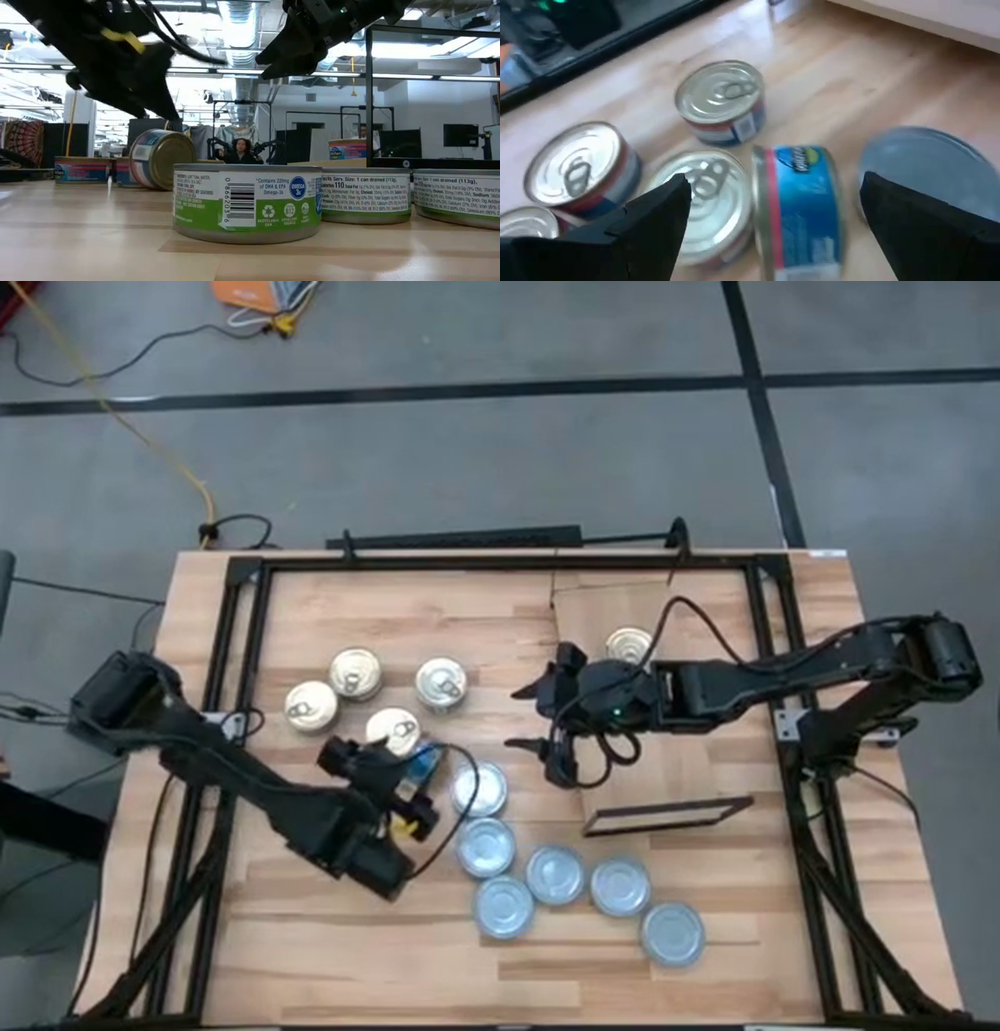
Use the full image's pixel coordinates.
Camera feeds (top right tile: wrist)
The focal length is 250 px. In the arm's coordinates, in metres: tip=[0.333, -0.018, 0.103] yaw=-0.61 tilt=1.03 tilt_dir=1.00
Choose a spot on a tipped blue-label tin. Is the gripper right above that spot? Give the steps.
Tipped blue-label tin: pixel (801, 205)
Going straight down, the gripper lands at: (776, 213)
Gap right in the picture ≈ 0.014 m
Gap up in the picture ≈ 0.003 m
Picture right, in the arm's axes = (cos(yaw), sin(yaw)) = (cos(-0.61), sin(-0.61)) = (0.820, -0.573)
Picture up, in the arm's axes = (-sin(yaw), cos(yaw)) = (0.573, 0.820)
Move = gap right · picture right + gap up · picture up = 0.014 · (0.820, -0.573) + 0.003 · (0.573, 0.820) = (0.013, -0.006) m
Target = tip + move = (0.333, -0.018) + (0.013, -0.006) = (0.346, -0.024) m
Length of the move = √(0.013² + (-0.006)²) = 0.014 m
Lined up (within 0.02 m)? 0.014 < 0.02, so yes
